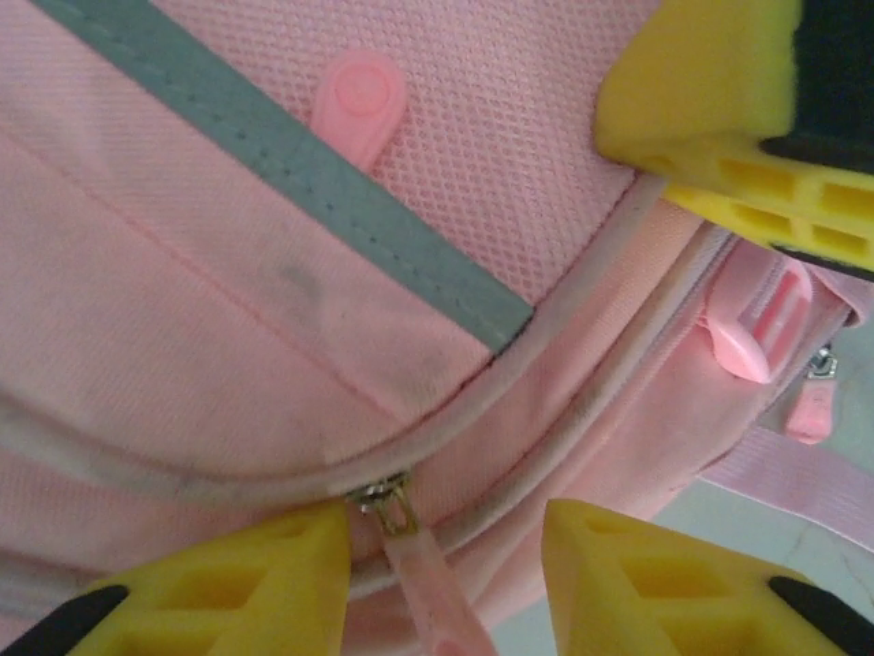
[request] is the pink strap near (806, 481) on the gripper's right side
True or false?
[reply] True.
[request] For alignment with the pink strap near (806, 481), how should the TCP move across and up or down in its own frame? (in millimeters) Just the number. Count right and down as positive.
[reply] 129, 60
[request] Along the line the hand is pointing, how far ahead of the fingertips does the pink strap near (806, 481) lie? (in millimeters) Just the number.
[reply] 78
